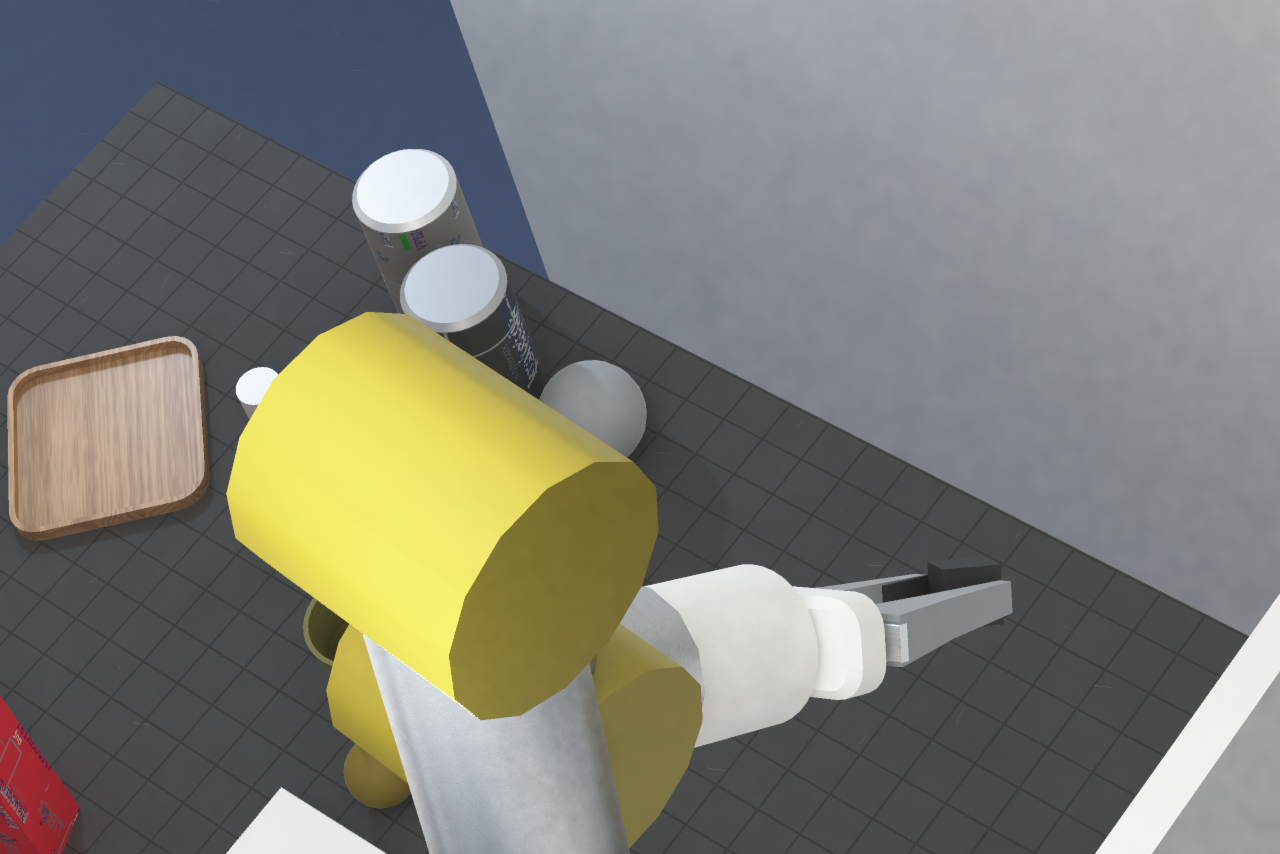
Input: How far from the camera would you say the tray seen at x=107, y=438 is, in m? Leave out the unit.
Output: 2.00
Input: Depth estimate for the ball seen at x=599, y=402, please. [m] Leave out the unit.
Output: 1.87
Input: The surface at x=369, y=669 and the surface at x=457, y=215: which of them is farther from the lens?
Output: surface at x=457, y=215
